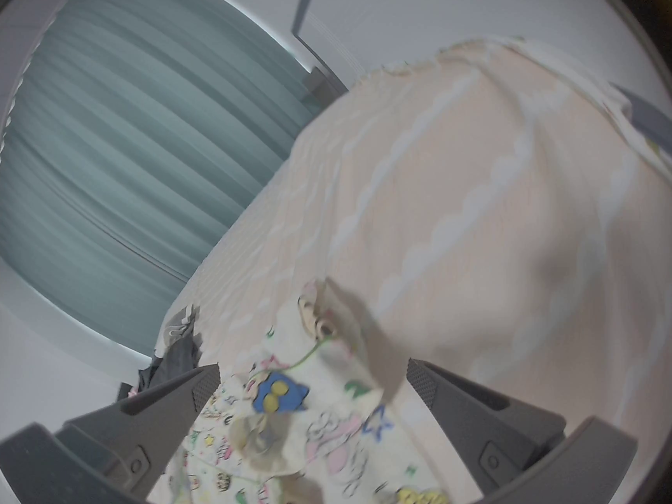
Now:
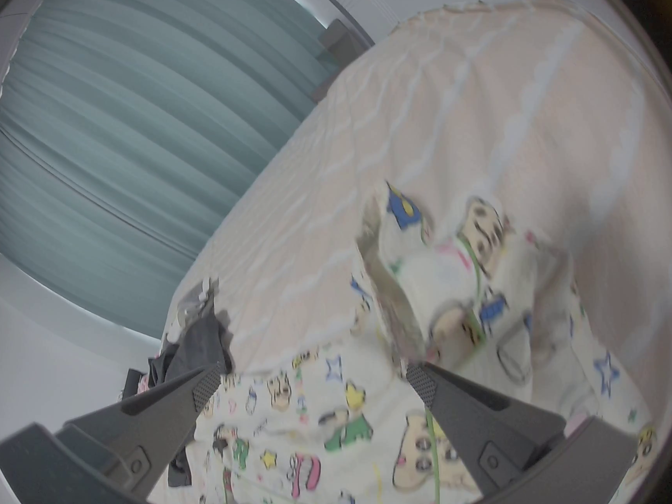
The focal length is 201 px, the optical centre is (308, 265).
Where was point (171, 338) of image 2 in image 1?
[158, 354]
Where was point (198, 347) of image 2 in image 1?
[176, 362]
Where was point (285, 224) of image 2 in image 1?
[246, 268]
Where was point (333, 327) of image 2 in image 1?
[250, 352]
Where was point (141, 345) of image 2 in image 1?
[133, 361]
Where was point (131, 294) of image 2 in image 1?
[126, 311]
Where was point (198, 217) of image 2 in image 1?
[191, 244]
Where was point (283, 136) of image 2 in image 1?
[269, 174]
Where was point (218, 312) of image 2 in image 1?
[195, 334]
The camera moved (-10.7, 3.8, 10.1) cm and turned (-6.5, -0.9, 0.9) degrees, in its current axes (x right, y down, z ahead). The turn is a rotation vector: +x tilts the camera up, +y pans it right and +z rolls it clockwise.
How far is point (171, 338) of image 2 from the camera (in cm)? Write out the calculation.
Match in image 1: (158, 354)
Lens distortion: too large to triangulate
Estimated depth ≈ 47.1 cm
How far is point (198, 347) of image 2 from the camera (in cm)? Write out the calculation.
Match in image 1: (176, 362)
Lens distortion: too large to triangulate
Estimated depth ≈ 36.3 cm
